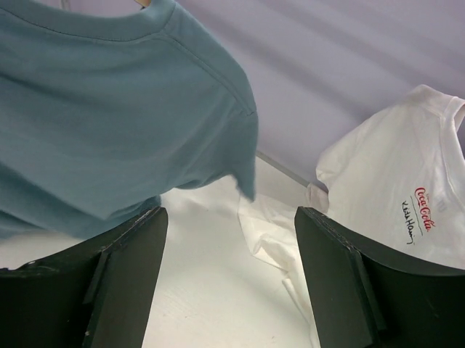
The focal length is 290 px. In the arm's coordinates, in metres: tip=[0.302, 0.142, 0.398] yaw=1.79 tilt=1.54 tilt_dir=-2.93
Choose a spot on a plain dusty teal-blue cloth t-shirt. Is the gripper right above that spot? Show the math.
Plain dusty teal-blue cloth t-shirt: at (128, 109)
Where the gripper would land: (175, 342)
Error right in the picture ≈ -0.093 m
Error up in the picture ≈ 0.165 m
Picture right, in the arm's axes = (cos(yaw), sin(yaw)) = (cos(1.79), sin(1.79)) = (-0.217, 0.976)
Picture up, in the arm's axes = (-sin(yaw), cos(yaw)) = (-0.976, -0.217)
Move = error right · picture right + error up · picture up = -0.093 · (-0.217, 0.976) + 0.165 · (-0.976, -0.217) = (-0.141, -0.127) m
Goal = tip + move = (0.302, 0.142) + (-0.141, -0.127) = (0.161, 0.015) m
Length of the move = √((-0.141)² + (-0.127)²) = 0.190 m
Lined up (within 0.02 m)? 0.190 ≥ 0.02, so no
